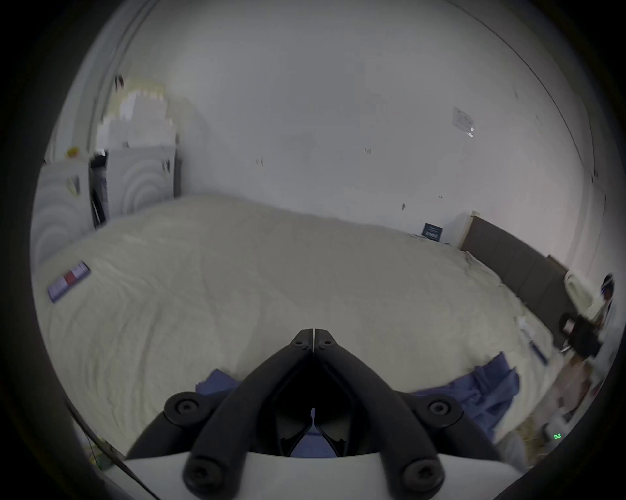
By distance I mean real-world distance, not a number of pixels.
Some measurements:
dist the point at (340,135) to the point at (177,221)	0.97 m
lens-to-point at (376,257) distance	0.69 m
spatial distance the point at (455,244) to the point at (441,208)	0.36 m
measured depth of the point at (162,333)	0.22 m
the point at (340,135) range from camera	0.95 m
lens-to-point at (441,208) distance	1.11 m
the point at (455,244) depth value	1.21 m
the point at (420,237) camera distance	1.14 m
